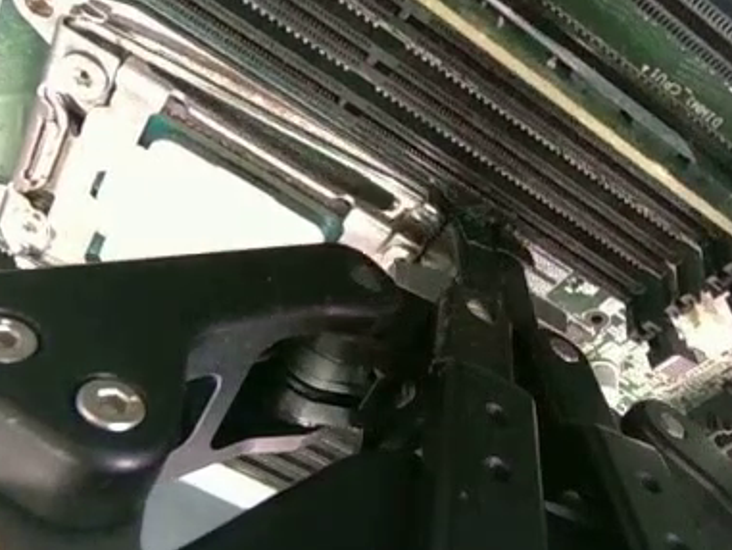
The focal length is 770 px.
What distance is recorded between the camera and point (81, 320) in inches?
3.11

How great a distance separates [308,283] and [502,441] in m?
0.034

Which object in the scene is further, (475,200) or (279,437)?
(475,200)

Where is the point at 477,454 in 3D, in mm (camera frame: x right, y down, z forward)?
(12, 19, 81)

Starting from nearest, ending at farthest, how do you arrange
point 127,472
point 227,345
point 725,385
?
point 127,472 → point 227,345 → point 725,385

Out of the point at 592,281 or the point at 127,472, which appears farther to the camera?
the point at 592,281

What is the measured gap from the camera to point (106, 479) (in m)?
0.067

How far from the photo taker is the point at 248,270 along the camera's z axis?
0.099 meters

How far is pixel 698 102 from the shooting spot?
0.420 feet

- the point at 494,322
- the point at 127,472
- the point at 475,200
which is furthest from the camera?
the point at 475,200

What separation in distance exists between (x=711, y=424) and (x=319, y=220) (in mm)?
103

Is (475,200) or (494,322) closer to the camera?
(494,322)

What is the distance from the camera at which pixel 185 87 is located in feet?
0.466

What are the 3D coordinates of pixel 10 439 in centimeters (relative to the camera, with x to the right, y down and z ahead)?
(-3.0, 1.4, 6.7)

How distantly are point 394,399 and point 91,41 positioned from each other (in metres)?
0.084

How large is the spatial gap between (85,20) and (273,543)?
0.106 m

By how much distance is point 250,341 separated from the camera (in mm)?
94

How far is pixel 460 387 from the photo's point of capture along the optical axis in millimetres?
91

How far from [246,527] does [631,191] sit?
9.8 centimetres

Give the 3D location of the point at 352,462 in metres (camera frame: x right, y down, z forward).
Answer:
(-0.001, 0.020, 0.082)

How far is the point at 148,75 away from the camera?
14.1 centimetres

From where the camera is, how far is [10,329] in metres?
0.074
